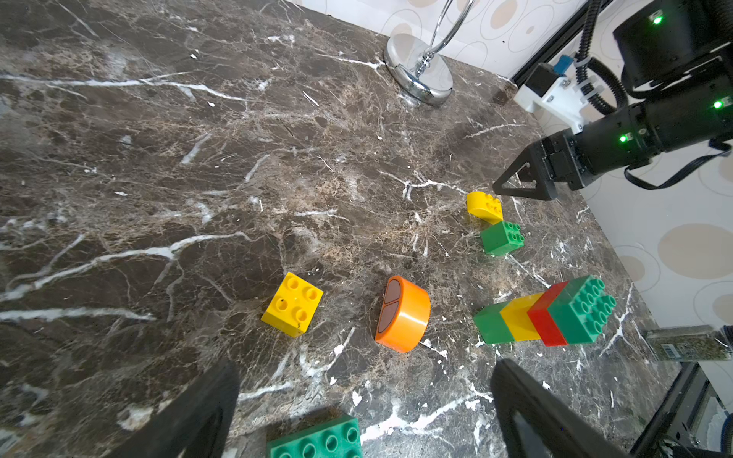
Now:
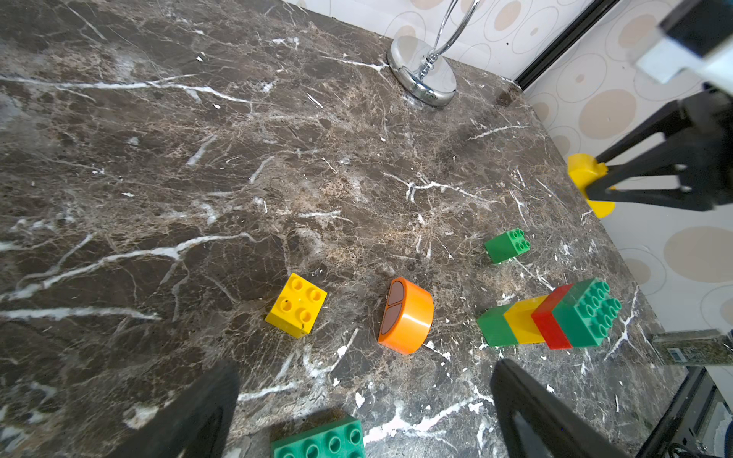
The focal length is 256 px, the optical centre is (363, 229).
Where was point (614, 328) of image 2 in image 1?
[609, 324]
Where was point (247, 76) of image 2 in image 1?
[242, 74]
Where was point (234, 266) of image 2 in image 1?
[230, 266]
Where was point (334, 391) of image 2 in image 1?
[330, 389]
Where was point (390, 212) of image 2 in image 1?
[386, 210]
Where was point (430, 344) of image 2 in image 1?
[426, 342]
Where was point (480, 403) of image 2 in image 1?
[477, 400]
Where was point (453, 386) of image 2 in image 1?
[450, 384]
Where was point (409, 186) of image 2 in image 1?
[406, 184]
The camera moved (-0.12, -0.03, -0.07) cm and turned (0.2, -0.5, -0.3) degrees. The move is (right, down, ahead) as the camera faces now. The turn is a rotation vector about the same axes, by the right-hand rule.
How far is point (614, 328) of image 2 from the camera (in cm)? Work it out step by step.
Same point in image 1: (609, 324)
Lens distortion: small
Without the rotation = (609, 324) rotated by (-0.2, 0.5, 0.3) degrees = (613, 327)
Shift in x = 613 - 614 = -1 px, too small to triangulate
Estimated depth ≈ 43.1 cm
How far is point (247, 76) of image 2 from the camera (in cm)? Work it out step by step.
Same point in image 1: (242, 74)
Lens distortion: small, but non-square pixels can throw off triangulation
Estimated depth ≈ 30.3 cm
